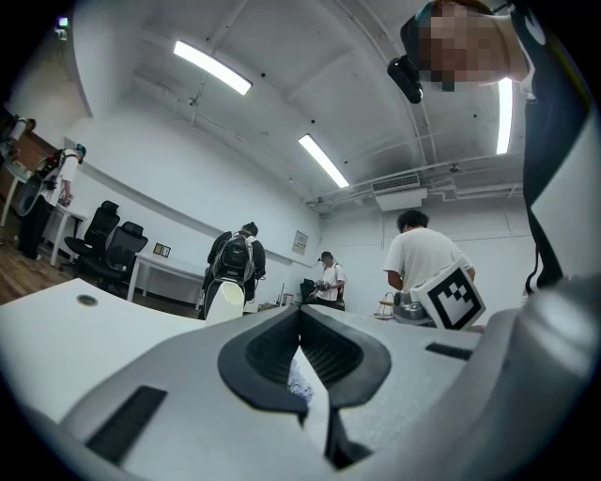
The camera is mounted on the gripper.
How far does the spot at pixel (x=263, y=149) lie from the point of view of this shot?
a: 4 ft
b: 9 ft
b: 9 ft
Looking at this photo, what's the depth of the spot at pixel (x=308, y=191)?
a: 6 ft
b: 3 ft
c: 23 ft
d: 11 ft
d: 11 ft
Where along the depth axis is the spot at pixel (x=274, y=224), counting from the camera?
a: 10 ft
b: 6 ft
a: 10 ft
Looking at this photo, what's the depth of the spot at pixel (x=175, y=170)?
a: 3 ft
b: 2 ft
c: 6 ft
c: 6 ft
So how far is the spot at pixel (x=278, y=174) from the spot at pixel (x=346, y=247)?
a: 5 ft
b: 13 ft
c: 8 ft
c: 8 ft
